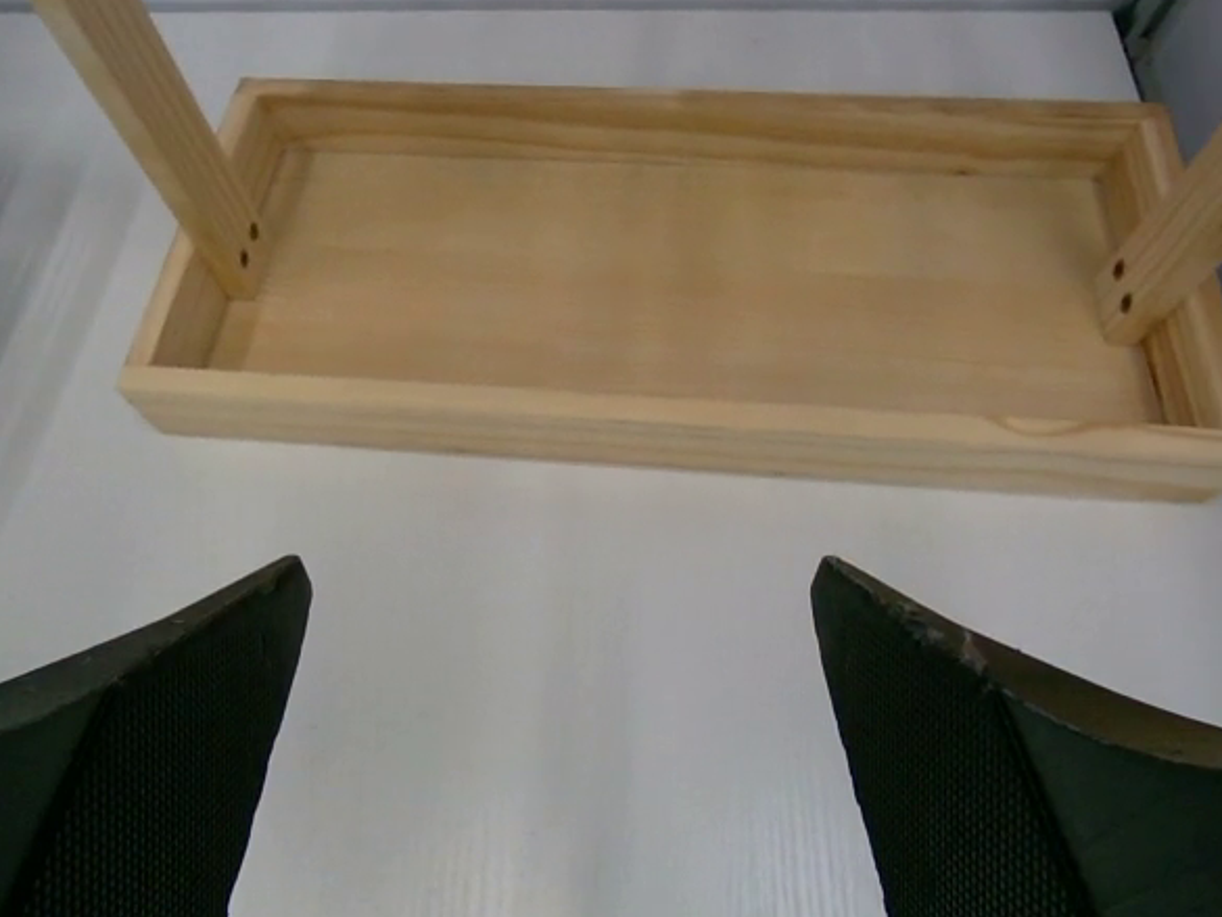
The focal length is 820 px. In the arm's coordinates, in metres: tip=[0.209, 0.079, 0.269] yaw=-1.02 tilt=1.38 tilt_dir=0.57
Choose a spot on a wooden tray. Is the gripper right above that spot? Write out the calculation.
Wooden tray: pixel (682, 439)
Spot straight below the gripper: (598, 775)
Offset right in the image ≈ 0.045 m
Offset up in the image ≈ 0.153 m
Image right, in the arm's axes = (cos(yaw), sin(yaw)) = (cos(-1.02), sin(-1.02)) = (0.523, -0.852)
Image up, in the arm's axes = (-sin(yaw), cos(yaw)) = (0.852, 0.523)
Move = offset right × image right + offset up × image up = 0.045 × (0.523, -0.852) + 0.153 × (0.852, 0.523) = (0.154, 0.042) m
Goal = tip + move = (0.209, 0.079) + (0.154, 0.042) = (0.363, 0.121) m
Length of the move = √(0.154² + 0.042²) = 0.160 m
Lined up (within 0.02 m)? 0.160 ≥ 0.02, so no
